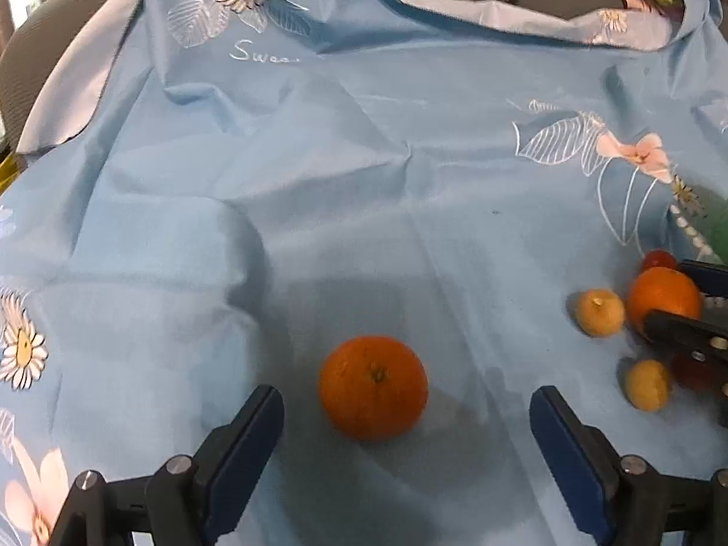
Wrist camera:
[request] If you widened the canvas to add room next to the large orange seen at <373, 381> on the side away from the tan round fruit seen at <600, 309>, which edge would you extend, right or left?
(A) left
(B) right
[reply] (A)
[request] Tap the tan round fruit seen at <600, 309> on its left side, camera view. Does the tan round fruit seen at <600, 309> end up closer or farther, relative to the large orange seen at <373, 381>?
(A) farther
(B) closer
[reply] (A)
